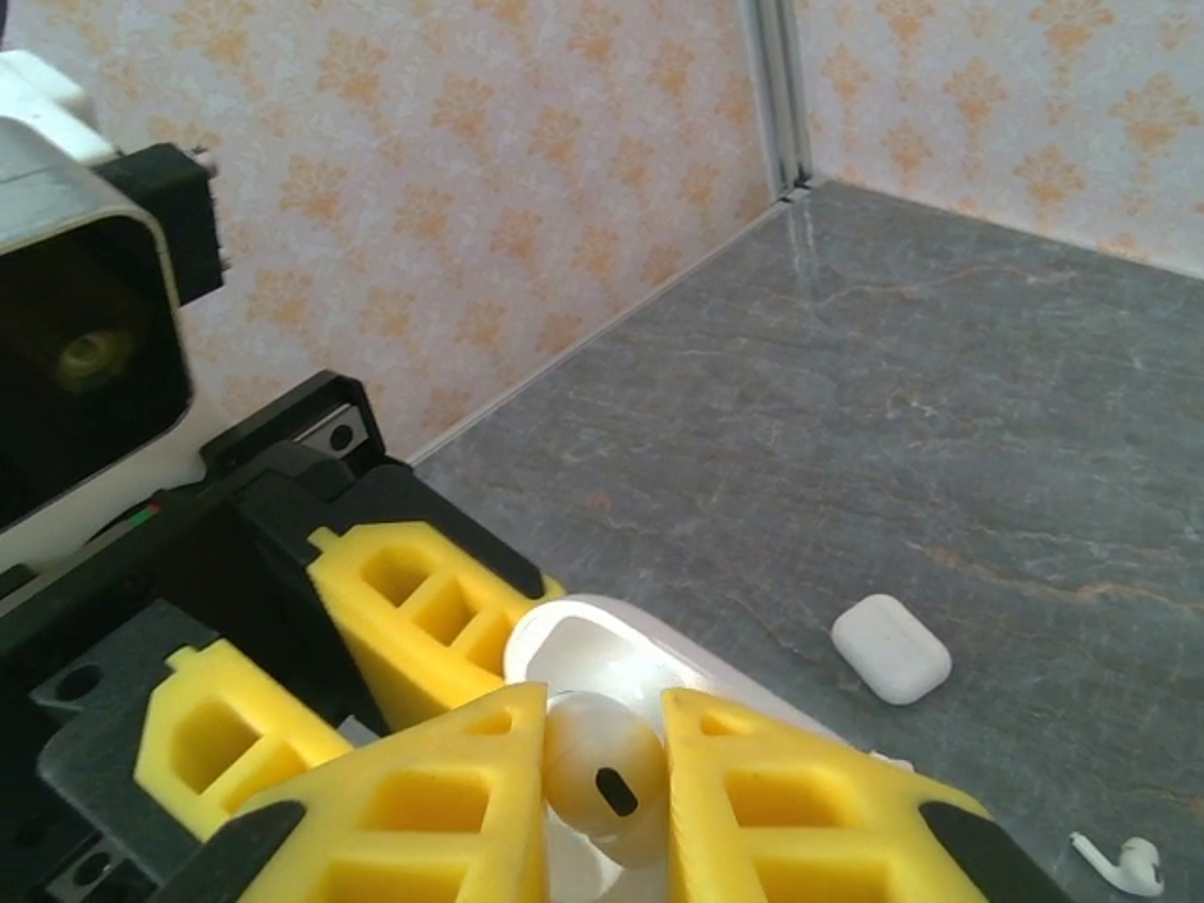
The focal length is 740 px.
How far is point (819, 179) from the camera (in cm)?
82.3
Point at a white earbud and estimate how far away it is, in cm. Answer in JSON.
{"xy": [604, 753], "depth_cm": 8.3}
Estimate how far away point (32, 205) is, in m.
0.080
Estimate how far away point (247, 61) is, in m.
0.525
